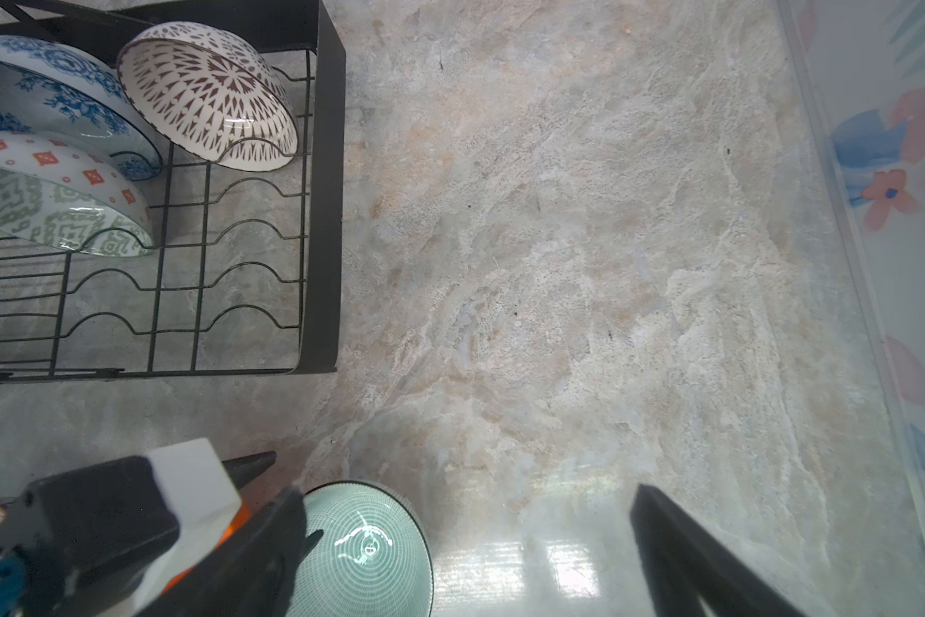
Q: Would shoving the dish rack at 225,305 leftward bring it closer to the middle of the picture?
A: no
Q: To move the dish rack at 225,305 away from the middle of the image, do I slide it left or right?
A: left
